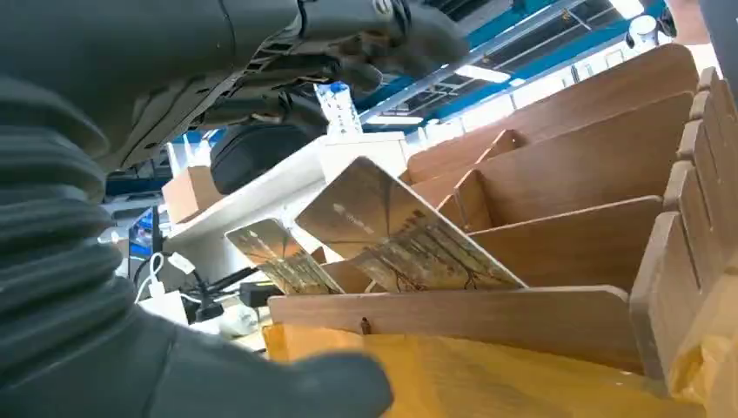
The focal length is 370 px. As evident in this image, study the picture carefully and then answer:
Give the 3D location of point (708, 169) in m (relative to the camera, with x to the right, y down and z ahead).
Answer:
(0.100, -0.013, 0.110)

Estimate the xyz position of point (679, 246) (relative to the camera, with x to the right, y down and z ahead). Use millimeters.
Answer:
(69, 8, 84)

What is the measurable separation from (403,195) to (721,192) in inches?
4.07

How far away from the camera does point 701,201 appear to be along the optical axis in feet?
0.33

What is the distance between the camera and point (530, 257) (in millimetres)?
123

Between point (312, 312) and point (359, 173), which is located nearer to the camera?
point (359, 173)

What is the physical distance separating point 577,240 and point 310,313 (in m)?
0.12

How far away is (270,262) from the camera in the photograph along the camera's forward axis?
0.609 feet

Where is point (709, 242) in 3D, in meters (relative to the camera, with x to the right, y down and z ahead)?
(0.090, 0.008, 0.099)

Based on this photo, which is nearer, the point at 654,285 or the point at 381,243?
the point at 654,285

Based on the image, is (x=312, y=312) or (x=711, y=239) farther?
(x=312, y=312)

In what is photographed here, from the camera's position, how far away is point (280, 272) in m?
0.19

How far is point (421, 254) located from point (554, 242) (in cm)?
4.4

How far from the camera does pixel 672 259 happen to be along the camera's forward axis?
8.0 cm

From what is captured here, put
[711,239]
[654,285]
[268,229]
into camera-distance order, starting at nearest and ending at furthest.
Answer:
[654,285], [711,239], [268,229]

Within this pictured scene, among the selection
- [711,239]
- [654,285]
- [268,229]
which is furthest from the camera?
[268,229]

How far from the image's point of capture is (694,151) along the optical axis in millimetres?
104

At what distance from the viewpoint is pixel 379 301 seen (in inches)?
5.42

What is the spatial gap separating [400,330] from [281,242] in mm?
66

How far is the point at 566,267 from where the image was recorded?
0.379 feet

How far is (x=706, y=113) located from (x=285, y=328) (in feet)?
0.67

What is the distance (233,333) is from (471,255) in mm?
437

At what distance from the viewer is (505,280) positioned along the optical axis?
96 millimetres
